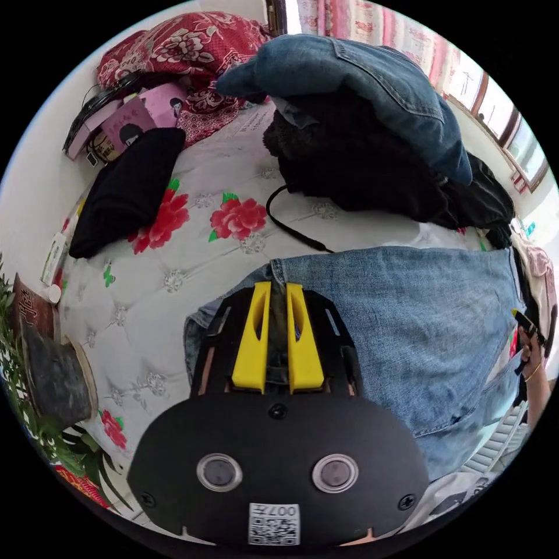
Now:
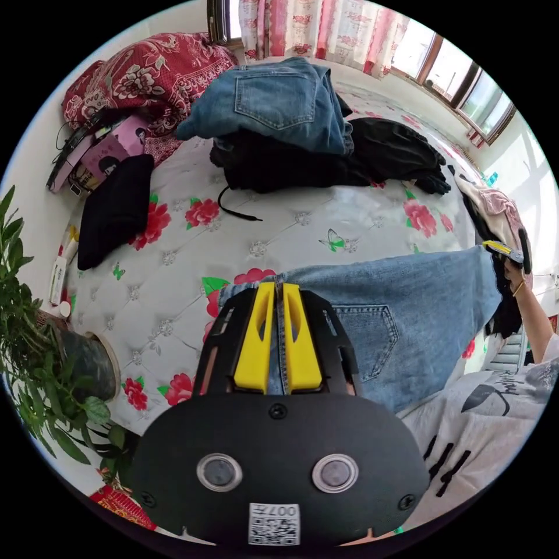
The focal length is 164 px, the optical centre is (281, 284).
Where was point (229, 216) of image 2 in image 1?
[280, 233]
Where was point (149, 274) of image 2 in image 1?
[143, 297]
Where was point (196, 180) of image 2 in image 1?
[237, 170]
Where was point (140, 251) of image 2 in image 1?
[137, 256]
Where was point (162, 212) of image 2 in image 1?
[179, 205]
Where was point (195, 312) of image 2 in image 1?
hidden
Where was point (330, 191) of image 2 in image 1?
[419, 228]
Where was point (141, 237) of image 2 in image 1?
[144, 235]
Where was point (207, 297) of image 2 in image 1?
hidden
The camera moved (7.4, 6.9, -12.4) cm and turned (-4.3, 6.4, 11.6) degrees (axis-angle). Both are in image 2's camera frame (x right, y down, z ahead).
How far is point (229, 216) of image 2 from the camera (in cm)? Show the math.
Match in image 1: (280, 233)
Lens distortion: too large to triangulate
Estimated depth ≈ 32.9 cm
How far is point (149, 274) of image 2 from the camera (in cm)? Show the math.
Match in image 1: (143, 297)
Lens distortion: too large to triangulate
Estimated depth ≈ 29.2 cm
